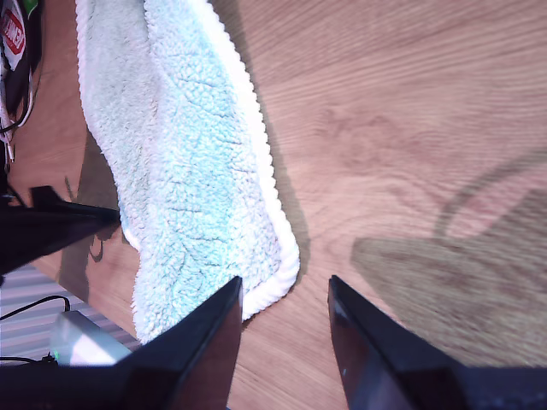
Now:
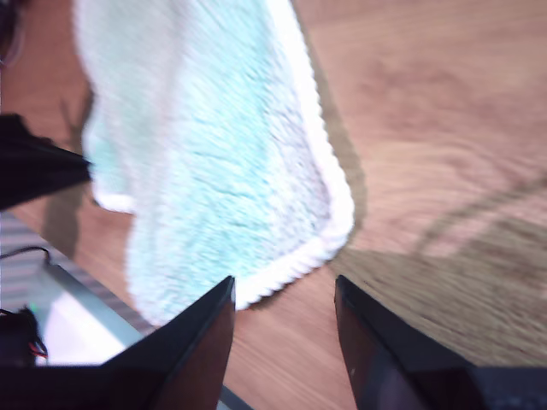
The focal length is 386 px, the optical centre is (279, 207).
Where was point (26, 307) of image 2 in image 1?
[49, 355]
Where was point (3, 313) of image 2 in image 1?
[26, 361]
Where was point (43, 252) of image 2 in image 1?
[63, 300]
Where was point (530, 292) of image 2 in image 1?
[464, 297]
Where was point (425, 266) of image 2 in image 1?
[383, 281]
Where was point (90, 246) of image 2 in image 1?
[103, 289]
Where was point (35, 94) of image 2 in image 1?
[47, 151]
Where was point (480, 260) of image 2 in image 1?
[424, 273]
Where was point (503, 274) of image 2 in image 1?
[443, 283]
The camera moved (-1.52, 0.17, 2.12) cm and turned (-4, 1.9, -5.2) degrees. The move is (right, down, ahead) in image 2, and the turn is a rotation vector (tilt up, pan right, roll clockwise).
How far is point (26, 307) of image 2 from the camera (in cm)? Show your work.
In image 1: (49, 355)
Lens distortion: small
Corrected for the turn = (49, 355) rotated by (4, -1.9, 5.2) degrees = (25, 306)
Disparity in x = 25 - 26 = -1 px, too small to triangulate
Depth by eye: about 49.9 cm
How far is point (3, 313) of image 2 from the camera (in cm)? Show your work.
In image 1: (26, 361)
Lens distortion: small
Corrected for the turn = (26, 361) rotated by (4, -1.9, 5.2) degrees = (2, 310)
Disparity in y = 310 - 313 = -3 px, too small to triangulate
Depth by eye: about 45.8 cm
